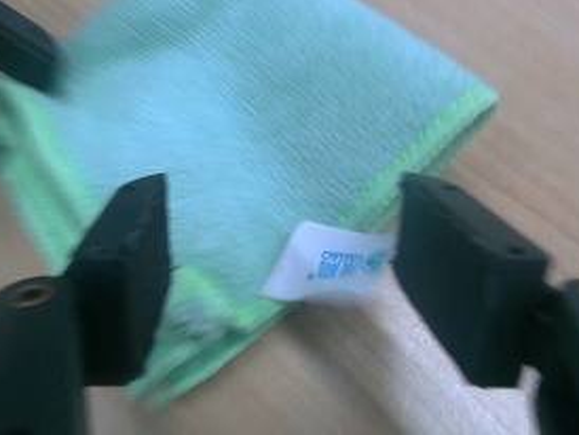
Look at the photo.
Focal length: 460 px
If the camera had to face away from the brighter green stitched hem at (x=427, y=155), which way would it rotate, right or left?
=> Left.
Passing an item from the spot of the white tag at (x=332, y=260) to the spot of the brighter green stitched hem, which image direction does it move: left or right?
=> Right.
Using top-left origin pixel coordinates, which of the white tag at (x=332, y=260) or the brighter green stitched hem has the minimum vertical coordinate?
=> The brighter green stitched hem.
